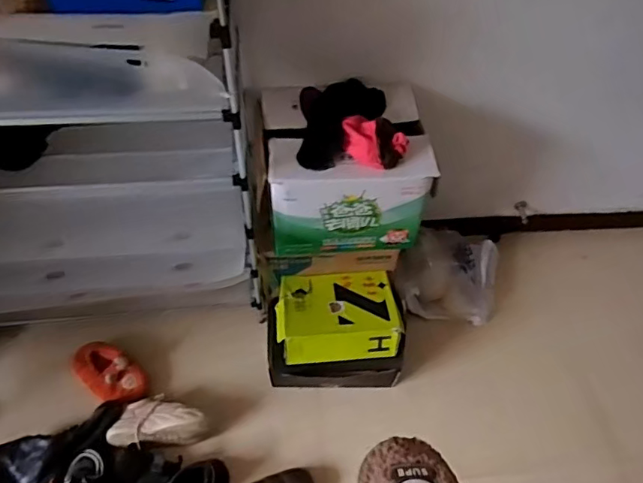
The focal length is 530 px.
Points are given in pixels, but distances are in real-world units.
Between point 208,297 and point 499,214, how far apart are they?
3.247 feet

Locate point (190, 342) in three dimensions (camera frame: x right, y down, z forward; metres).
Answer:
(-0.385, 0.301, 1.592)

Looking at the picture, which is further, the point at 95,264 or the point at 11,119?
the point at 95,264

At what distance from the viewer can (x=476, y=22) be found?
1983 millimetres

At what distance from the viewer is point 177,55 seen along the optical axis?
2.952 ft

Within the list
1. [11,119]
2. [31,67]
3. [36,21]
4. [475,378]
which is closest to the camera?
[36,21]

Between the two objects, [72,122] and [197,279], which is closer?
[72,122]

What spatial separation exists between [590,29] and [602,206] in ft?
2.364

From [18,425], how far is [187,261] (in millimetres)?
703

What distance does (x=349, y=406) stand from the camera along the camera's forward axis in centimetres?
155.2

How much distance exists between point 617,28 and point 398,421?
144.0 cm

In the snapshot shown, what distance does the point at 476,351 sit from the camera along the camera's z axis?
67.59 inches

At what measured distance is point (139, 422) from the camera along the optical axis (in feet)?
4.404

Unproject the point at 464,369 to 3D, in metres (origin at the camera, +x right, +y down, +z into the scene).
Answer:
(0.463, 0.417, 1.698)

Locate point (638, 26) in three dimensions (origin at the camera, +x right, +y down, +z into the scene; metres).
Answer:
(1.007, -0.680, 1.636)

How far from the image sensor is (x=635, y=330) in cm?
183.4

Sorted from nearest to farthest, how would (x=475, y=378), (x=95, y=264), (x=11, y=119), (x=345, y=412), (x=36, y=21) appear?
(x=36, y=21), (x=11, y=119), (x=95, y=264), (x=345, y=412), (x=475, y=378)

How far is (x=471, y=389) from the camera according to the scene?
5.561 feet

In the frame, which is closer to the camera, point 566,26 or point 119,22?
point 119,22

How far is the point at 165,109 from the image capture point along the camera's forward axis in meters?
1.038

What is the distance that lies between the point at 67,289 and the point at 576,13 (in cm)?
174.9

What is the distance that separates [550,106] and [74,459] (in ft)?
6.312

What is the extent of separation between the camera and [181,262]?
1216 mm
